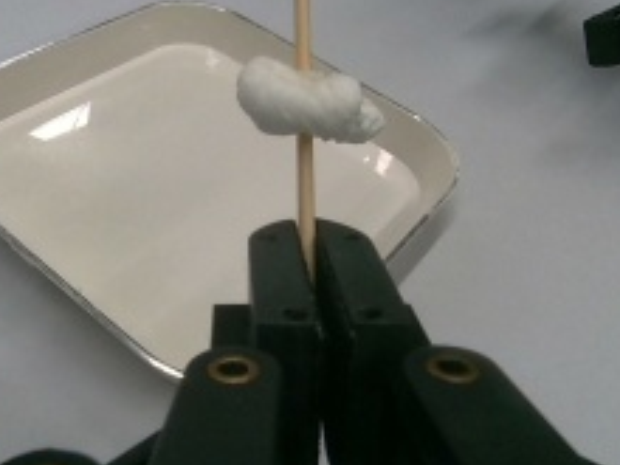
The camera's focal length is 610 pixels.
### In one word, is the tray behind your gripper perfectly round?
Rectangular

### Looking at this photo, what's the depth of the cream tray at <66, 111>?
Its depth is about 22.6 cm.

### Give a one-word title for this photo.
Skewered

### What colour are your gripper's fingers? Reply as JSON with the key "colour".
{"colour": "black"}

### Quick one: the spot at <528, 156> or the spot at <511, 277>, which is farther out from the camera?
That's the spot at <528, 156>.

